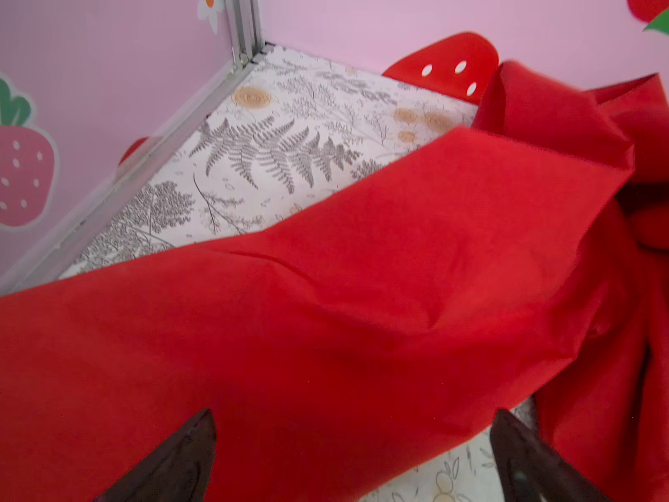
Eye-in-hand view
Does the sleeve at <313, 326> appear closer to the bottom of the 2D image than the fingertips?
no
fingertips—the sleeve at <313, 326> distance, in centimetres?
8
